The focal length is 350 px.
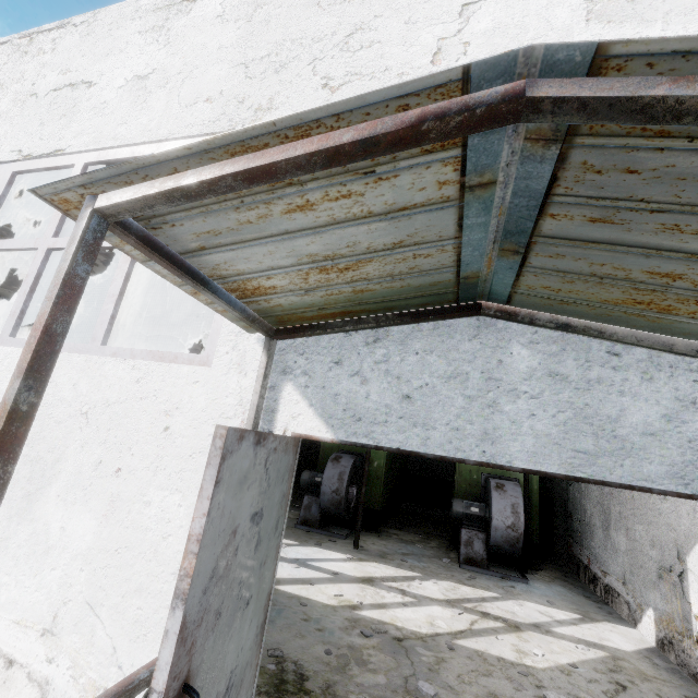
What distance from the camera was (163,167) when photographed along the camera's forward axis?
121cm

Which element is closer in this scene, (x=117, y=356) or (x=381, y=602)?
(x=117, y=356)

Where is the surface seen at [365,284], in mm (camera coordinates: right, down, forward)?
(98, -374, 2014)

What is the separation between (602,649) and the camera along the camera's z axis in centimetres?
488

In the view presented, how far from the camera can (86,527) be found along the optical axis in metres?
2.67

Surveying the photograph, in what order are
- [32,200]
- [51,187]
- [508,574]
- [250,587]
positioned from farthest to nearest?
[32,200]
[508,574]
[250,587]
[51,187]

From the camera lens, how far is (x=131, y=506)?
8.59 feet

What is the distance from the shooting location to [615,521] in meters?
6.75

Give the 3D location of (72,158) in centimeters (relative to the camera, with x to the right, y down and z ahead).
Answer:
(-342, -236, 432)

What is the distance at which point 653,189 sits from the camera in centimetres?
113

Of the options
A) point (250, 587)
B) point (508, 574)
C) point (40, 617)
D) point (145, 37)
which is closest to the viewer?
point (250, 587)

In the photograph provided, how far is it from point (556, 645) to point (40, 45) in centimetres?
1170

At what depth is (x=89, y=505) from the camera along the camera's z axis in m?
2.72

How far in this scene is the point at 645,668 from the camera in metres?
4.55

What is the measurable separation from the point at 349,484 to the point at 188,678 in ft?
26.3

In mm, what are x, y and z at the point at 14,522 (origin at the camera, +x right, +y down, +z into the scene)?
(-2741, 1426, 2861)

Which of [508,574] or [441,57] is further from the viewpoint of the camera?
[508,574]

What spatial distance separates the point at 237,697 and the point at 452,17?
5.31 meters

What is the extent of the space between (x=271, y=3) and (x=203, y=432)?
492cm

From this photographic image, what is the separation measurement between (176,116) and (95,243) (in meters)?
3.62

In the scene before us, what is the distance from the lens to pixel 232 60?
156 inches

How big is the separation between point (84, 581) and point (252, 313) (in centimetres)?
233

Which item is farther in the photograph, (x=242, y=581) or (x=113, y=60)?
(x=113, y=60)
